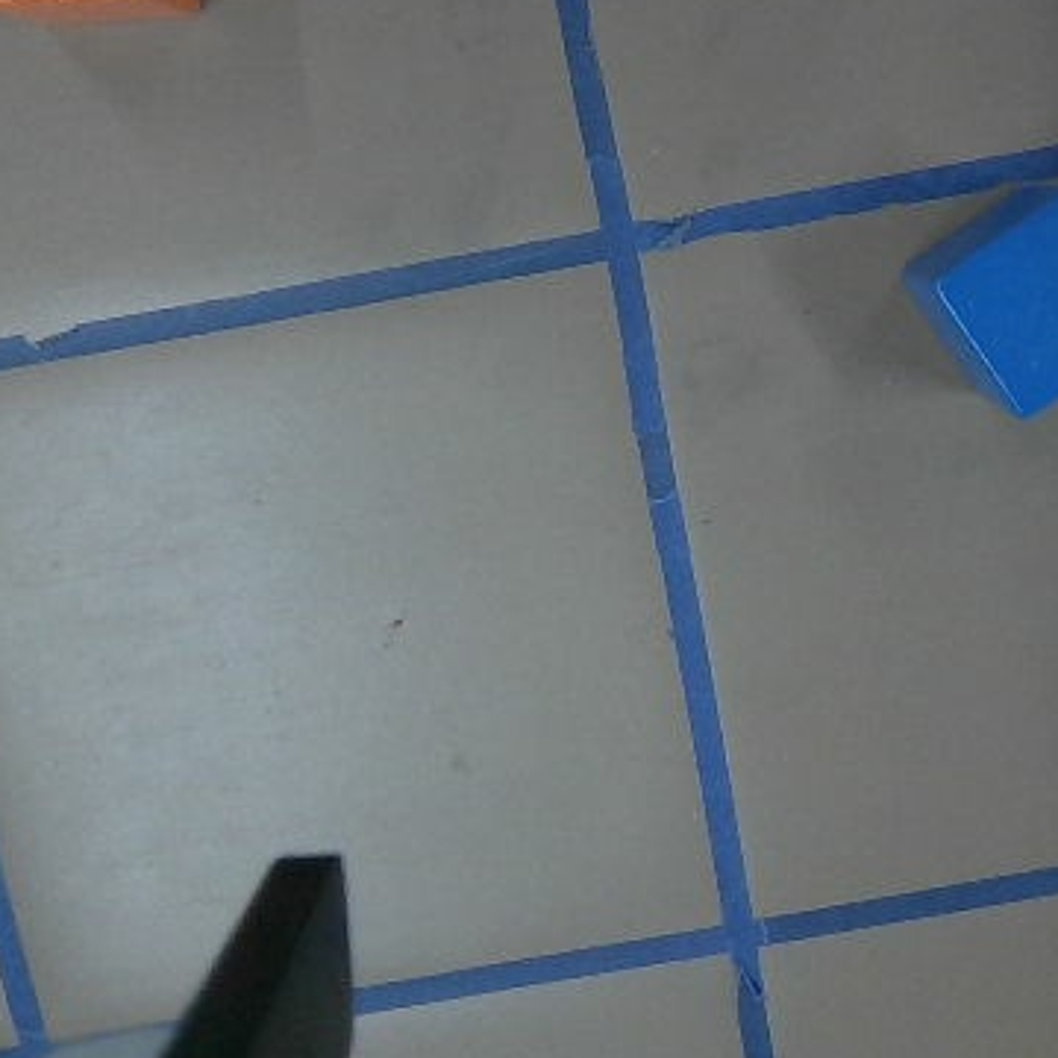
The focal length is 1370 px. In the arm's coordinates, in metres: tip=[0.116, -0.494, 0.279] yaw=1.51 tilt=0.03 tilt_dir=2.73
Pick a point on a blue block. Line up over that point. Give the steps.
Blue block: at (1030, 295)
Spot straight below the gripper: (682, 493)
Offset right in the image ≈ 0.096 m
Offset up in the image ≈ 0.063 m
Image right, in the arm's axes = (cos(yaw), sin(yaw)) = (cos(1.51), sin(1.51)) = (0.061, 0.998)
Image up, in the arm's axes = (-sin(yaw), cos(yaw)) = (-0.998, 0.061)
Move = offset right × image right + offset up × image up = 0.096 × (0.061, 0.998) + 0.063 × (-0.998, 0.061) = (-0.057, 0.100) m
Target = tip + move = (0.116, -0.494) + (-0.057, 0.100) = (0.059, -0.394) m
Distance to move = √((-0.057)² + 0.100²) = 0.115 m
Lined up already (within 0.02 m)? 0.115 ≥ 0.02, so no
